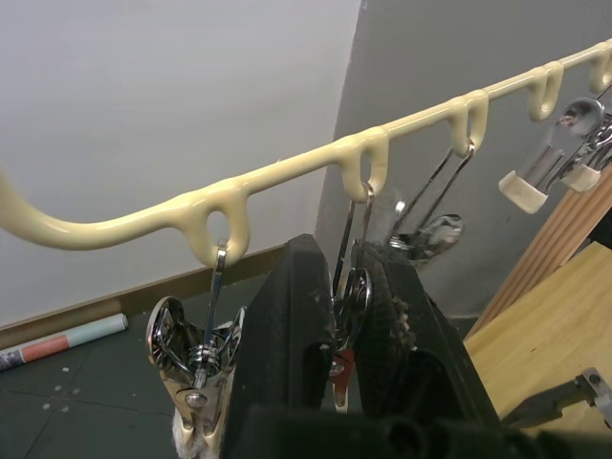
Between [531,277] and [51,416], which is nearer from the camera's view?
[531,277]

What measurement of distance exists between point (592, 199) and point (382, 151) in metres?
0.443

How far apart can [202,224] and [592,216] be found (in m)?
0.501

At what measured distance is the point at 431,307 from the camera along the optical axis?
0.072m

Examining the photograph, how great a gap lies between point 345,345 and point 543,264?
1.586 ft

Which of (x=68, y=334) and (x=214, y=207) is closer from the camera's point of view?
(x=214, y=207)

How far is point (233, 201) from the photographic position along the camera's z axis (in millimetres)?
99

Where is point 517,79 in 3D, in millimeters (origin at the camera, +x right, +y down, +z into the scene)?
(94, -66, 164)

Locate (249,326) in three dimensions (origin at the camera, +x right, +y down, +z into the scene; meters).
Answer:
(-0.011, 0.019, 0.072)

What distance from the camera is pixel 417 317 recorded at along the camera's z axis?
6.8cm

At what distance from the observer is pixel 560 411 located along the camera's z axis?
28.7 centimetres

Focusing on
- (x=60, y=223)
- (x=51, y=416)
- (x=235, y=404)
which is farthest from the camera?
(x=51, y=416)

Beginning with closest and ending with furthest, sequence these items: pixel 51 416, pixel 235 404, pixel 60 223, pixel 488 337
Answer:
1. pixel 235 404
2. pixel 60 223
3. pixel 488 337
4. pixel 51 416

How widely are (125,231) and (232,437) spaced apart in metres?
0.058

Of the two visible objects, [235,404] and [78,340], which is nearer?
[235,404]

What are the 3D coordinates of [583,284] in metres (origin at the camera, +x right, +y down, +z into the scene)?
(0.312, 0.062, 0.414)

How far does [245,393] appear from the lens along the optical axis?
62 millimetres

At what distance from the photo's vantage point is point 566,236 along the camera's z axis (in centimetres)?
46.3

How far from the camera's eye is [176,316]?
11.2 centimetres

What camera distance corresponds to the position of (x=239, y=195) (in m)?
0.100

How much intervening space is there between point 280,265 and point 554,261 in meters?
0.487

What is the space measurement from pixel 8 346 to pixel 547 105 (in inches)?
42.63

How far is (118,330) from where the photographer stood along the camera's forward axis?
979mm
